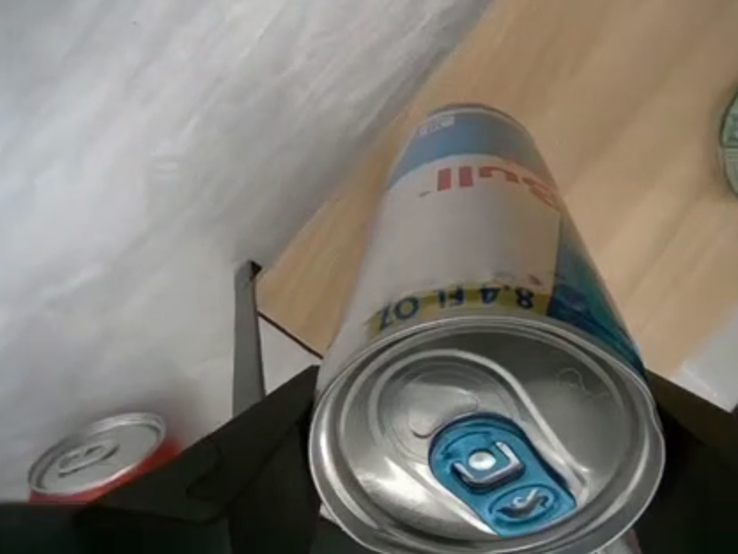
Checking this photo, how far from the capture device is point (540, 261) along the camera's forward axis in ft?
0.286

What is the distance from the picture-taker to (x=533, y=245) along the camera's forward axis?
9.2 centimetres

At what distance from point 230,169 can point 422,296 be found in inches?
7.31

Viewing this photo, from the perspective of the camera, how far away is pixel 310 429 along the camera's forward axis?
0.082 m

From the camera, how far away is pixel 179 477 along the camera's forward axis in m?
0.064

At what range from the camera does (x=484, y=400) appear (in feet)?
0.264

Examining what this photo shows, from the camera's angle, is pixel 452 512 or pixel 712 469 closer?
pixel 712 469

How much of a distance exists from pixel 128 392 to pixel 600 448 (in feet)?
0.774

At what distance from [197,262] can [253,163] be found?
50mm

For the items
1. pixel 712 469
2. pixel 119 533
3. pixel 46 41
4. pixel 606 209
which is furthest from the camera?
pixel 606 209

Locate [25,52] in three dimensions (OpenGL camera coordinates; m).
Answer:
(-0.129, 0.085, -0.224)

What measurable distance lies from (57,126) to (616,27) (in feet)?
0.750

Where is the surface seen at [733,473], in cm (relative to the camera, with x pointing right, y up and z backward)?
(4.1, -2.2, -6.1)

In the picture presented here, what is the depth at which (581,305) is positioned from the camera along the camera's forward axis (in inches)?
3.14

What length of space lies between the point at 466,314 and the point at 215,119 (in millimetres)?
196

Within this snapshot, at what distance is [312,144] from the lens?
25.3 cm

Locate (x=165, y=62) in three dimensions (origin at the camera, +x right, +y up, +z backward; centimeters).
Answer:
(-8.0, 8.5, -23.2)

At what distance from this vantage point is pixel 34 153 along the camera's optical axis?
233mm

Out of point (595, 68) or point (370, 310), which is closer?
point (370, 310)

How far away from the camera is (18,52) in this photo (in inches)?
8.79

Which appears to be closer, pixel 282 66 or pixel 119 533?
pixel 119 533

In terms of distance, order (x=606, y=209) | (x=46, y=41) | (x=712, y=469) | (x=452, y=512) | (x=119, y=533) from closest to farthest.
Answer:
1. (x=119, y=533)
2. (x=712, y=469)
3. (x=452, y=512)
4. (x=46, y=41)
5. (x=606, y=209)

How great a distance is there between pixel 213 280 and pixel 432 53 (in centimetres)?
14.0
